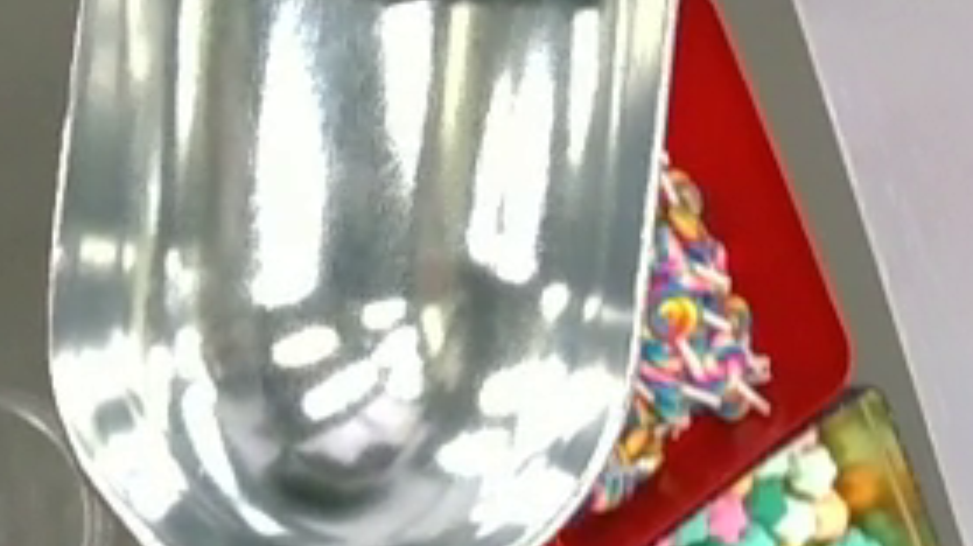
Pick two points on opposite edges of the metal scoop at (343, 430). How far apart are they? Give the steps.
Actual size ≈ 6.2 cm
Endpoints: (57, 398), (603, 459)
Size in pixels = √((603 − 57)² + (459 − 398)²) = 549 px
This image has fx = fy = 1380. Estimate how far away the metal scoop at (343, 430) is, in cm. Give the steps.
Depth = focal length × actual size / size in pixels = 1380 × 6.2 / 549 = 15.6 cm
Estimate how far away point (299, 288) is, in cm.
16.1
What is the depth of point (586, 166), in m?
0.156
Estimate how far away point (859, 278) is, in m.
0.666
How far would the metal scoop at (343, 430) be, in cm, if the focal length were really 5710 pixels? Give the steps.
Depth = focal length × actual size / size in pixels = 5710 × 6.2 / 549 = 64.5 cm
